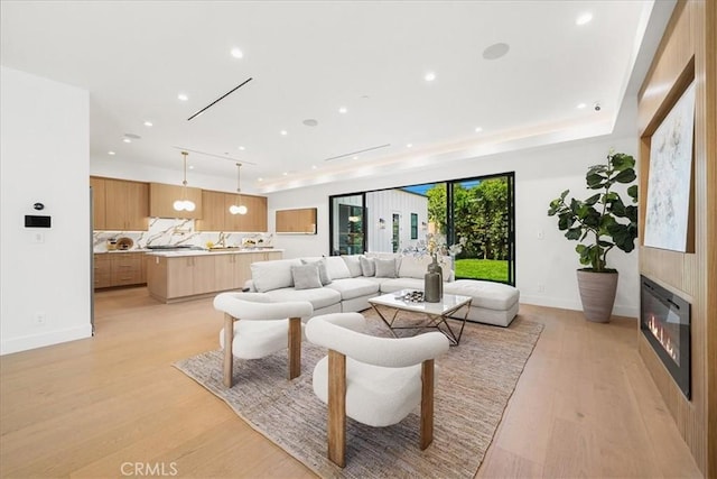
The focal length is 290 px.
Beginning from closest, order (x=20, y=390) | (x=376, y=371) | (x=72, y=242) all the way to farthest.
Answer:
(x=376, y=371)
(x=20, y=390)
(x=72, y=242)

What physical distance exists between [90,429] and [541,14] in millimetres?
4369

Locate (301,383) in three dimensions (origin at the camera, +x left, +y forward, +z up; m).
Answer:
(0.47, 2.36, -1.18)

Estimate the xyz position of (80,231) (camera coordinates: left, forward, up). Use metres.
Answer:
(3.32, 3.41, 0.09)

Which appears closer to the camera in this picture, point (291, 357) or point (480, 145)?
point (291, 357)

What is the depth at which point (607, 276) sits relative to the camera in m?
3.88

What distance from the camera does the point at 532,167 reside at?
5.05 meters

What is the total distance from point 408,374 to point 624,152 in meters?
5.00

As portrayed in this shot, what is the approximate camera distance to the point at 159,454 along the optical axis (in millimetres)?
1603

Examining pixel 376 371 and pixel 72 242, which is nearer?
pixel 376 371

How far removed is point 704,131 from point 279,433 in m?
2.88

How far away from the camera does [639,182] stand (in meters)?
2.82

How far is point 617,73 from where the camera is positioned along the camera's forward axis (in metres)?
3.11

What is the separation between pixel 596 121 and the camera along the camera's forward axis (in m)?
4.21

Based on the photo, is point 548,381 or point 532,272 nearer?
point 548,381

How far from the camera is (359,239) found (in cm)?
789

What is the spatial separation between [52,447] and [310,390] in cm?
153

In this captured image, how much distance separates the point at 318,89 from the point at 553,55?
249 centimetres

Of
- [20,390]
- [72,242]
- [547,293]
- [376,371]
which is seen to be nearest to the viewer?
[376,371]

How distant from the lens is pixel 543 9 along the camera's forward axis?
7.29 feet

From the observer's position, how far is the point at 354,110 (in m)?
4.06

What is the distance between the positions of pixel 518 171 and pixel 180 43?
17.1 feet

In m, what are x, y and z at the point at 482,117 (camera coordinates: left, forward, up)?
(-1.83, 4.23, 1.80)
